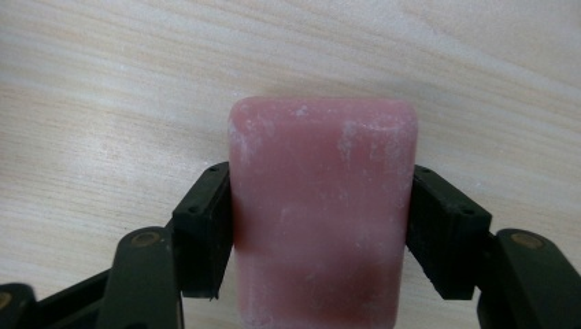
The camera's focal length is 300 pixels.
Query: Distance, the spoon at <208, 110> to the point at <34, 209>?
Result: I can't answer that: there isn't a spoon in the photo.
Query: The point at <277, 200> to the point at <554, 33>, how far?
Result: Close to 105 mm.
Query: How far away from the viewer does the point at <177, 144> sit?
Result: 110 mm.
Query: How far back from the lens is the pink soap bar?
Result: 80 mm, roughly.
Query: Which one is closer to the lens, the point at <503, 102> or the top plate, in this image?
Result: I can't tell, because I don't see any top plate.
